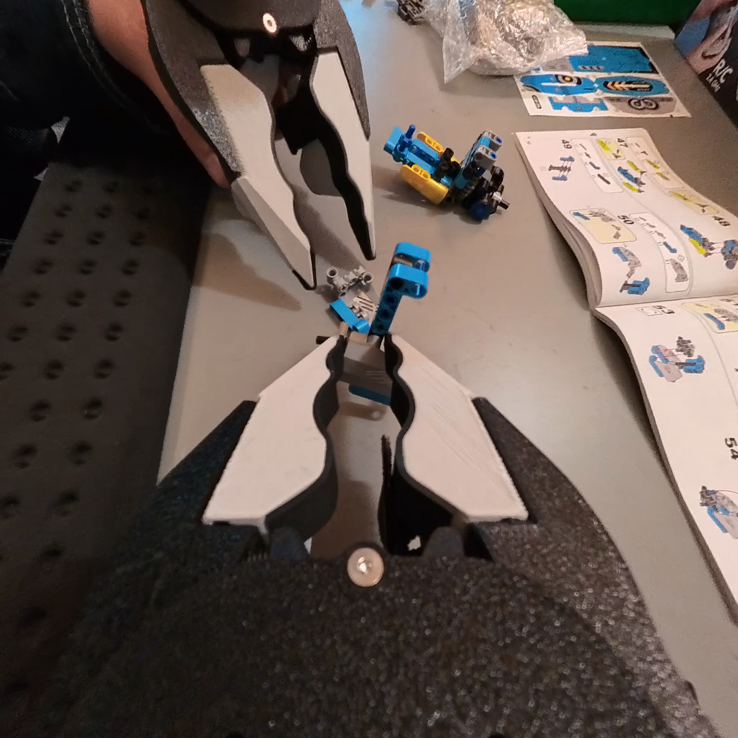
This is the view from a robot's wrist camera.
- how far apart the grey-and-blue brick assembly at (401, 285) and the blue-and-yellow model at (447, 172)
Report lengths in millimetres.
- 170 mm
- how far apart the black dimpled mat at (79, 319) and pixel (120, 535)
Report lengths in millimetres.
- 116 mm
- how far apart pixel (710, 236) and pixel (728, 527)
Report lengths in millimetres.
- 194 mm
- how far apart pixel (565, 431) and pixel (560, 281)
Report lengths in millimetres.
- 111 mm
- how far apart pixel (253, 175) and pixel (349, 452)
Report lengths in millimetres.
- 148 mm
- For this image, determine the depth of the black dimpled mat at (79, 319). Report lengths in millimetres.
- 169 mm
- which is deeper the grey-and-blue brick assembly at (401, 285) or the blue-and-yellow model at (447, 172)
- the blue-and-yellow model
